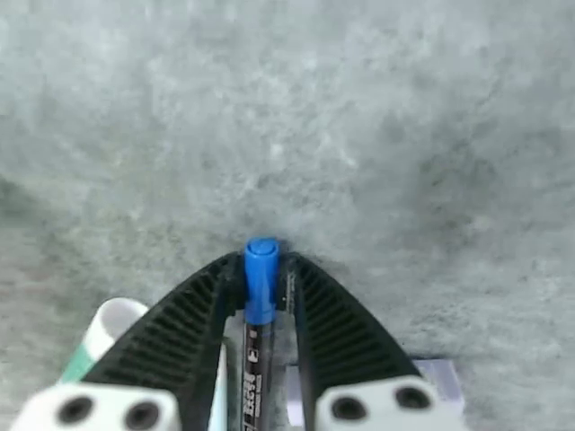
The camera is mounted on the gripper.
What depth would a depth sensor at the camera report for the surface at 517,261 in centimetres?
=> 12.1cm
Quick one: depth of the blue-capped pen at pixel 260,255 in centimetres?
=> 11.1cm
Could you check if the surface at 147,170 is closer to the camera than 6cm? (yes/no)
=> No
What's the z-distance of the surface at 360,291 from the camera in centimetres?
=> 12.9cm
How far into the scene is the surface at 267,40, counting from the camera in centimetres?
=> 9.5cm
